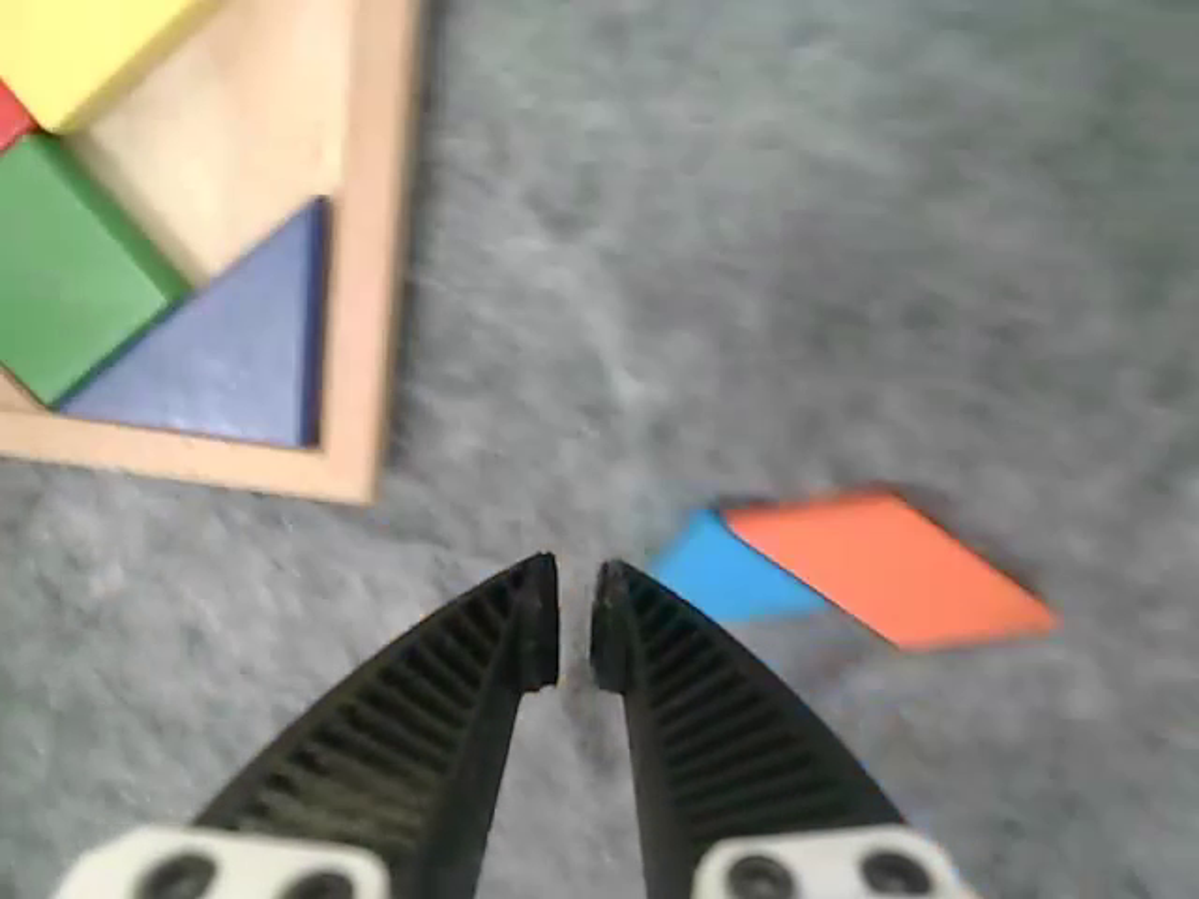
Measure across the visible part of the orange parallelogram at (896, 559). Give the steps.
Actual span ≈ 2.6 cm
Endpoints: (856, 617), (926, 518)
Span in the image = √((926 - 856)² + (617 - 518)²) = 121 px
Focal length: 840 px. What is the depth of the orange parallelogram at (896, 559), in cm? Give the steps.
Distance from the camera = focal length × actual span / span in the image = 840 × 2.6 / 121 = 18.0 cm
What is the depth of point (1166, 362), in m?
0.167
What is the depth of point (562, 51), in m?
0.150
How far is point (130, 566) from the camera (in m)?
0.183
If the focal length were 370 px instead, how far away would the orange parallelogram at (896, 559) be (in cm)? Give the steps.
Distance from the camera = focal length × actual span / span in the image = 370 × 2.6 / 121 = 8.0 cm
